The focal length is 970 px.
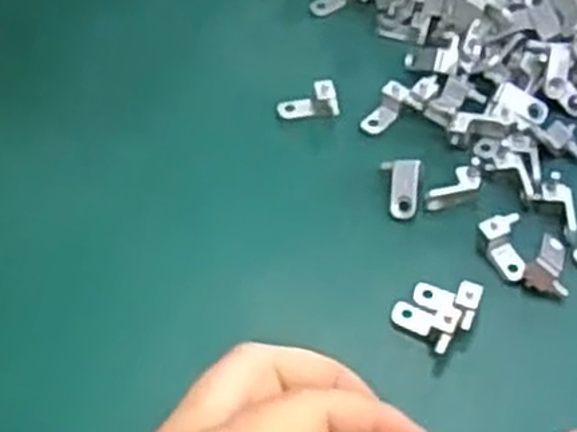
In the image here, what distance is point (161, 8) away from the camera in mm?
437

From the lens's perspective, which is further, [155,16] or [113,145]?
[155,16]

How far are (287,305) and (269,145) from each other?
0.245 feet

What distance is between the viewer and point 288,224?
366mm

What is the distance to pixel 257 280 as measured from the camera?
0.351 meters

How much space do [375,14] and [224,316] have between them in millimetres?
163

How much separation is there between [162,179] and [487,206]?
0.125 m

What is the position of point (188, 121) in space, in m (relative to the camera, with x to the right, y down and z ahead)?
(-0.040, -0.038, 0.396)

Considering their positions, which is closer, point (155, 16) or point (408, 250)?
point (408, 250)

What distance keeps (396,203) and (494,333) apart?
0.207 feet

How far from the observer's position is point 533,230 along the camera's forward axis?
13.91 inches

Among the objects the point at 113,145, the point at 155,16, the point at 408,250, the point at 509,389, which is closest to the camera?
the point at 509,389

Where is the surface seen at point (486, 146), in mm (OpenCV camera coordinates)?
(78, -27, 376)

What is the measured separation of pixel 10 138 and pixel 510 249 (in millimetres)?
200

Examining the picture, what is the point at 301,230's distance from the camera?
36.4cm

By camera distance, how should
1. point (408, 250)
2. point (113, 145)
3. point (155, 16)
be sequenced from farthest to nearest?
point (155, 16) → point (113, 145) → point (408, 250)

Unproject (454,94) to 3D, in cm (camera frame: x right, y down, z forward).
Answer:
(6.8, -5.0, 39.2)

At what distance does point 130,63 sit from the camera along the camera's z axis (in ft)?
1.366

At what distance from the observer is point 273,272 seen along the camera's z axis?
0.353 m

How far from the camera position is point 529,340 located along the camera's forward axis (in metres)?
0.331

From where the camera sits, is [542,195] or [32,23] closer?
[542,195]

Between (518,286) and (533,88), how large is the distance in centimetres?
9.5

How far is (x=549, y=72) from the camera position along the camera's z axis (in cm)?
38.6
